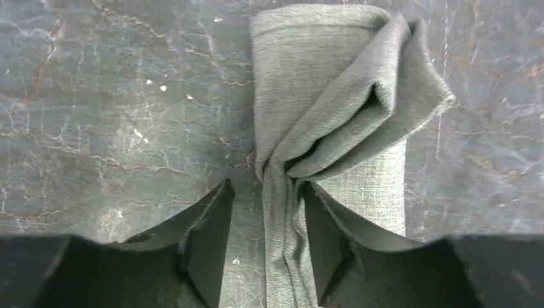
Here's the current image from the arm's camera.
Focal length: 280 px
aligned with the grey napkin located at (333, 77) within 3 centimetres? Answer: No.
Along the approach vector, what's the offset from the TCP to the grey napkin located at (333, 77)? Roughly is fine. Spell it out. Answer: Three centimetres.
